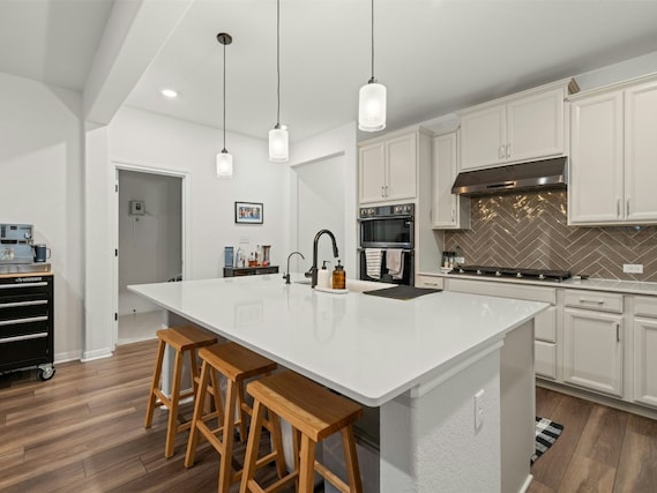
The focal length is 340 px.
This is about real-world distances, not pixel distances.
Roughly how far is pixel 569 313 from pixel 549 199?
1.11 metres

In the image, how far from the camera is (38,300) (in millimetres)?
2739

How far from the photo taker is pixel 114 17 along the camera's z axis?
6.97 feet

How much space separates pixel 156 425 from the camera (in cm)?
212

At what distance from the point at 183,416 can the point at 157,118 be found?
3277 millimetres

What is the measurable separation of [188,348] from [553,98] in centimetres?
336

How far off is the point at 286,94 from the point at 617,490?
3.70m

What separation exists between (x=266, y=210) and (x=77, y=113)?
2.46 metres

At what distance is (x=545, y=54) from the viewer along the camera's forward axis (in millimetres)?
2743

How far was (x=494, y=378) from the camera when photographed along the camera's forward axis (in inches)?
49.6

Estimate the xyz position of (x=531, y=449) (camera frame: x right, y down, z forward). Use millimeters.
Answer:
(1028, 1033, 1771)

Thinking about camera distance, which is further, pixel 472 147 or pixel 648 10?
pixel 472 147

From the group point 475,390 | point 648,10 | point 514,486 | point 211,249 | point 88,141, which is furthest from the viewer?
point 211,249

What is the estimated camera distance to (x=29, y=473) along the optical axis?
1657 millimetres

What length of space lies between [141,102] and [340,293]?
3.20 metres

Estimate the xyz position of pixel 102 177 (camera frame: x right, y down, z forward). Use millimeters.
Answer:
(-2328, -711, 3367)

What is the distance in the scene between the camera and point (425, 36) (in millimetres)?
2482

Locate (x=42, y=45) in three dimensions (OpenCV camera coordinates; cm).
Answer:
(-223, -156, 253)

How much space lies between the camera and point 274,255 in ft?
16.7

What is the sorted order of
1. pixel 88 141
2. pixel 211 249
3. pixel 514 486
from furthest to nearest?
pixel 211 249 > pixel 88 141 > pixel 514 486

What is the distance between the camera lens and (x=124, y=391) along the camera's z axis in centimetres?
258

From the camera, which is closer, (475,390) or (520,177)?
(475,390)

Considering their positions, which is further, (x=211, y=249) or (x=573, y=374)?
(x=211, y=249)
